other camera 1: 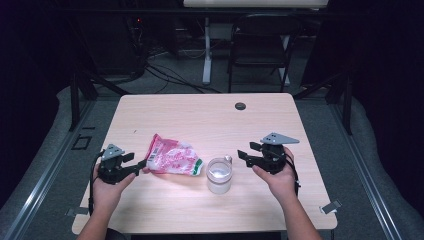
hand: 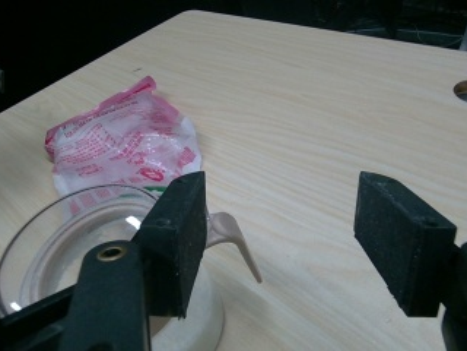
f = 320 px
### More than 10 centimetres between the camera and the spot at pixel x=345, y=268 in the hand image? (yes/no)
Yes.

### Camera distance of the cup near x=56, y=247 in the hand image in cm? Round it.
17

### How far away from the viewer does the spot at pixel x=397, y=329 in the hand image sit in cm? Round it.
19

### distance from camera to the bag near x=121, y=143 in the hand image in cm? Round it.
32

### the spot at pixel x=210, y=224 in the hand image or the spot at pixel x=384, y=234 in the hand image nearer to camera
spot at pixel x=384, y=234 in the hand image

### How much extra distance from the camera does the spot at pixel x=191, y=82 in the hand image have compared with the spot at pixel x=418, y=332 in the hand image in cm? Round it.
26

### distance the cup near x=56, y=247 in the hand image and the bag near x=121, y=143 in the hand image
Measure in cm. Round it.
17

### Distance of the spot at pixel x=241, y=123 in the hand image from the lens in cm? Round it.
36

